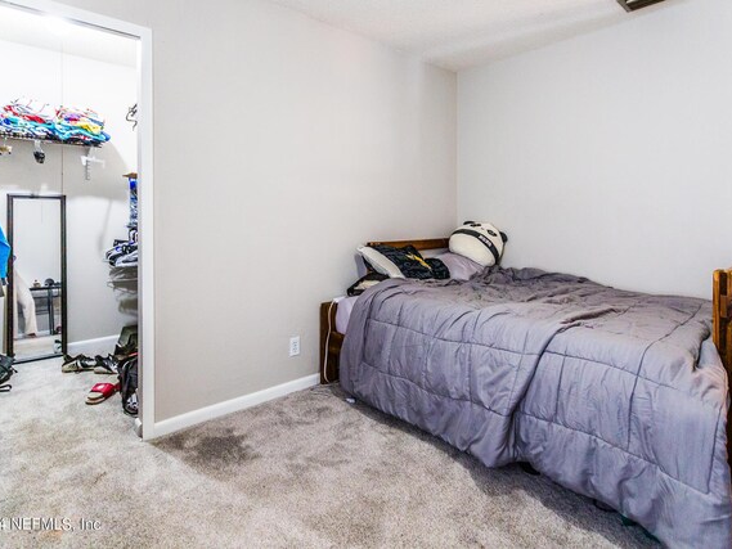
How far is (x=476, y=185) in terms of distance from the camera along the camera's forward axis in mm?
3699

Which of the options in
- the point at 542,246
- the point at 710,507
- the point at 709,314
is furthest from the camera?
the point at 542,246

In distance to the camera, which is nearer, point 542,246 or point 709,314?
point 709,314

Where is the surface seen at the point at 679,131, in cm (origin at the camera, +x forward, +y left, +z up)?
(260, -186, 85)

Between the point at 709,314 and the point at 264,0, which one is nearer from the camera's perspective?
the point at 709,314

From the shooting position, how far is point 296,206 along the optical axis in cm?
275

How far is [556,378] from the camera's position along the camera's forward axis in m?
1.70

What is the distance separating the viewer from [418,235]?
3537mm

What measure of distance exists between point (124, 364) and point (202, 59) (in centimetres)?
180

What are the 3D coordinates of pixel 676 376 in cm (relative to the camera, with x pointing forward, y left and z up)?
(142, -101, -33)

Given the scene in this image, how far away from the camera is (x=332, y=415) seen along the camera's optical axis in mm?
2473

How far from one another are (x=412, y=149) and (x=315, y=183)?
3.26 feet

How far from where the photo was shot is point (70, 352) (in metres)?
3.55

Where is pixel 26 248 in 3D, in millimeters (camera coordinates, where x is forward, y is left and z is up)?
(3377, 2574, 195)

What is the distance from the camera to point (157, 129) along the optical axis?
2.17 meters

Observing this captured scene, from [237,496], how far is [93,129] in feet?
10.0

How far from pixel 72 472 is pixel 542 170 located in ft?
10.9

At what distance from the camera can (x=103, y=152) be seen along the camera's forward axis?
3.71 m

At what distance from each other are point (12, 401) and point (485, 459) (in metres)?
2.71

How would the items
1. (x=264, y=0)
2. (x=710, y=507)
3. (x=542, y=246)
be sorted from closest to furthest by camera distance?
(x=710, y=507) < (x=264, y=0) < (x=542, y=246)

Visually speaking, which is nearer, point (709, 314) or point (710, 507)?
point (710, 507)

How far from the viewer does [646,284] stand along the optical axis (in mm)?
2782

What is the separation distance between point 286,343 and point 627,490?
192 centimetres
